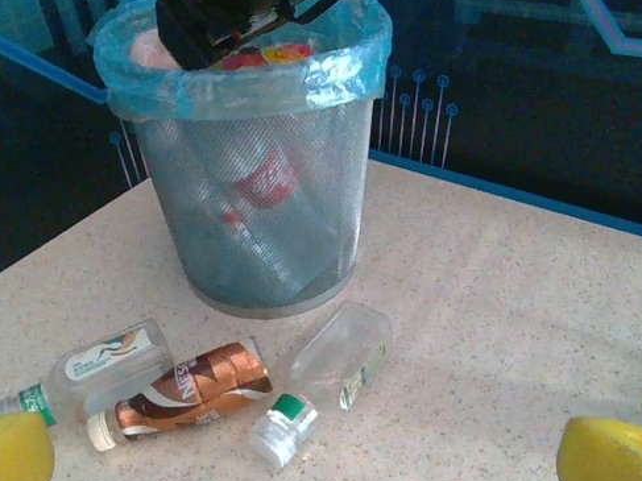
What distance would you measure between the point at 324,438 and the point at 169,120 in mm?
303

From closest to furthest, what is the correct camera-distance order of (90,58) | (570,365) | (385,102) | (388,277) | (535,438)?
1. (535,438)
2. (570,365)
3. (388,277)
4. (90,58)
5. (385,102)

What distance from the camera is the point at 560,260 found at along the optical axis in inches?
24.80

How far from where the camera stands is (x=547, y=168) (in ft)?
2.383

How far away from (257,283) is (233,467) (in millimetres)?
179

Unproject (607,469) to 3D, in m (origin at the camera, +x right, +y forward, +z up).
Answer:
(0.044, 0.080, -0.036)

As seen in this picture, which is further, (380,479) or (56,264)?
(56,264)

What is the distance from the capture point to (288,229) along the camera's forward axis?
0.490 metres

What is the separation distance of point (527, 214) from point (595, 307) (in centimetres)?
17.3

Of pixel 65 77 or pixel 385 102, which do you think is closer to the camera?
pixel 65 77

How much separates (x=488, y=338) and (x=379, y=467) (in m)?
0.188

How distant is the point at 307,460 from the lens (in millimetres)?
436

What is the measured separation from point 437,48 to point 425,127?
0.392ft

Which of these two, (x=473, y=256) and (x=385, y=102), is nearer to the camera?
(x=473, y=256)

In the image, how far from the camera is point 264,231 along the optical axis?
1.596 feet

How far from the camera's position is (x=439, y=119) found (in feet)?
2.541

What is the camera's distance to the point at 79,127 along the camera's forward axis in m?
0.672

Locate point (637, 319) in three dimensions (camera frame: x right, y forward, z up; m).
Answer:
(0.334, 0.554, -0.084)

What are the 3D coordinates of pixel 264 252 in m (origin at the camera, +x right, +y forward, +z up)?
(-0.056, 0.503, -0.012)

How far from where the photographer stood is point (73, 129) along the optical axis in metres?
0.665

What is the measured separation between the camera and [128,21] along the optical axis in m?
0.473

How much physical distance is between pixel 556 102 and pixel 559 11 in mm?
109

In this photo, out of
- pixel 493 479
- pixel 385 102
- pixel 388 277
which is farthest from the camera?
pixel 385 102
